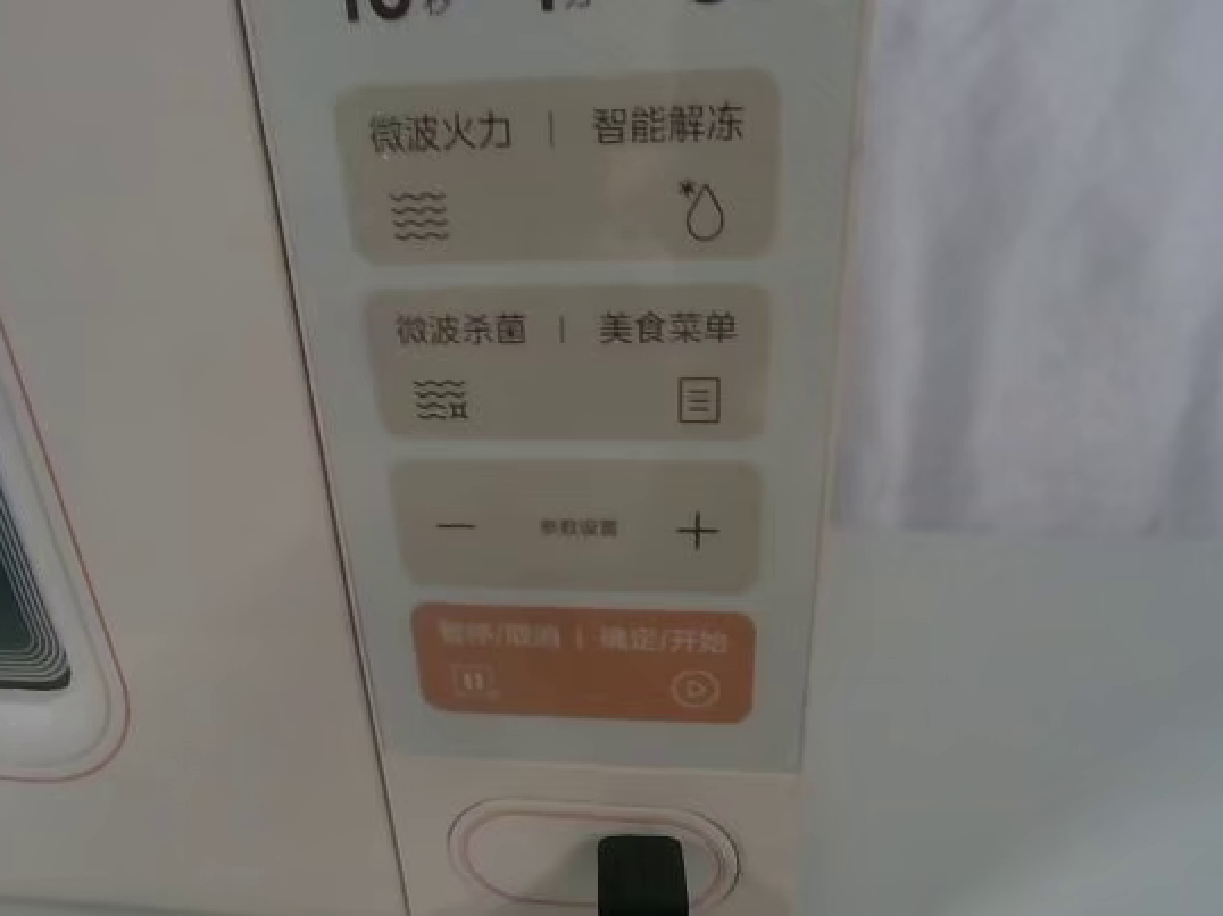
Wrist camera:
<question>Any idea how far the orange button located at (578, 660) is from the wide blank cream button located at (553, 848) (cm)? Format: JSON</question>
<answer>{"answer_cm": 4.6}</answer>
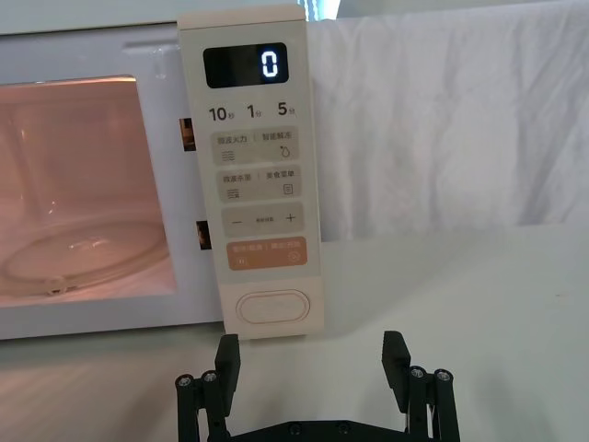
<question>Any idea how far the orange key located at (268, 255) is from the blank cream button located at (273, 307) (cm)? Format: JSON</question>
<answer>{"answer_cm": 4.4}</answer>
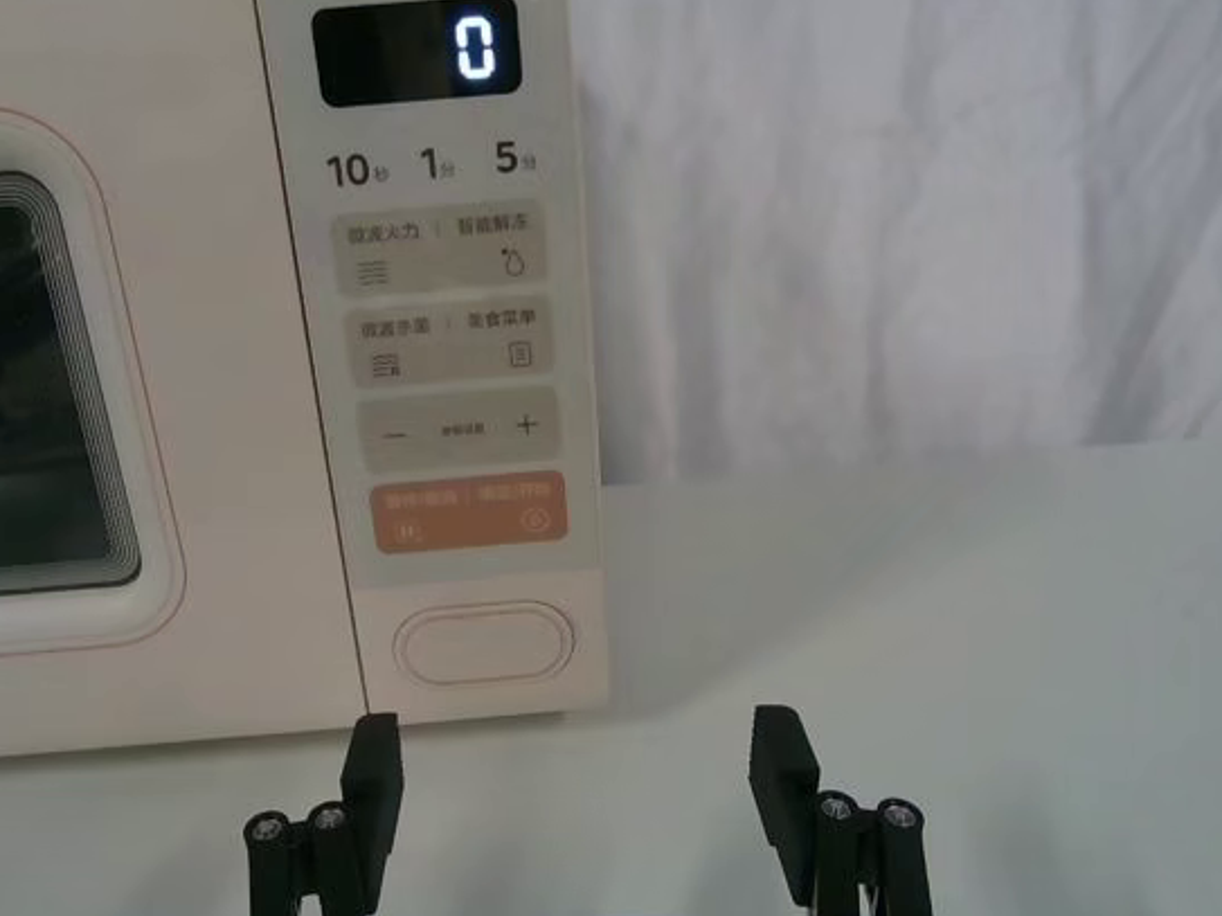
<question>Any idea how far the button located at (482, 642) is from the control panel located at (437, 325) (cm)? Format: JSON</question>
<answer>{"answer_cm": 10.3}</answer>
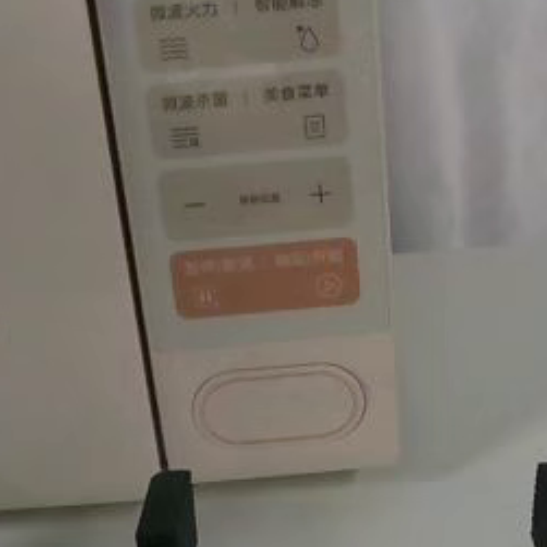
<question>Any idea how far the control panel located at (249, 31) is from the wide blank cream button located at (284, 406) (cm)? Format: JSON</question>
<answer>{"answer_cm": 12.3}</answer>
